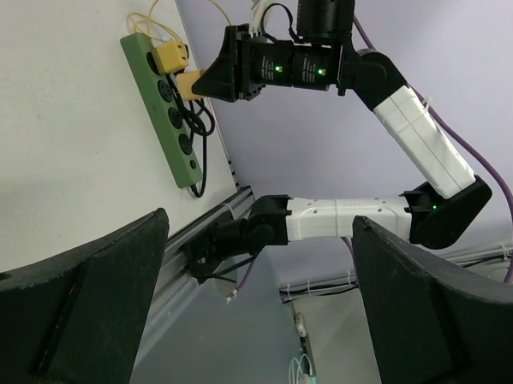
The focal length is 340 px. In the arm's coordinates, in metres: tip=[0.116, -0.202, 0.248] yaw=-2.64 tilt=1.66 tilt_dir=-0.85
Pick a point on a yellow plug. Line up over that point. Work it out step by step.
Yellow plug: at (170, 55)
Going straight down, the gripper lands: left of the image
Offset right in the image ≈ -0.012 m (measured in the arm's xy plane; from this camera angle, the point appears right of the landing spot)
Offset up in the image ≈ 0.413 m
Image right, in the arm's axes = (cos(yaw), sin(yaw)) = (cos(-2.64), sin(-2.64)) = (-0.877, -0.481)
Image up, in the arm's axes = (-sin(yaw), cos(yaw)) = (0.481, -0.877)
Move = offset right × image right + offset up × image up = -0.012 × (-0.877, -0.481) + 0.413 × (0.481, -0.877) = (0.209, -0.356) m
Goal = tip + move = (0.116, -0.202) + (0.209, -0.356) = (0.325, -0.558) m
Length of the move = √(0.209² + (-0.356)²) = 0.413 m
Lined up already (within 0.02 m)? 0.413 ≥ 0.02, so no
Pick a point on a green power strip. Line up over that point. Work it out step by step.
Green power strip: at (157, 93)
Going straight down, the gripper lands: left of the image
Offset right in the image ≈ 0.026 m
Offset up in the image ≈ 0.380 m
Image right, in the arm's axes = (cos(yaw), sin(yaw)) = (cos(-2.64), sin(-2.64)) = (-0.877, -0.481)
Image up, in the arm's axes = (-sin(yaw), cos(yaw)) = (0.481, -0.877)
Move = offset right × image right + offset up × image up = 0.026 × (-0.877, -0.481) + 0.380 × (0.481, -0.877) = (0.160, -0.346) m
Goal = tip + move = (0.116, -0.202) + (0.160, -0.346) = (0.276, -0.548) m
Length of the move = √(0.160² + (-0.346)²) = 0.381 m
Lined up already (within 0.02 m)? 0.381 ≥ 0.02, so no
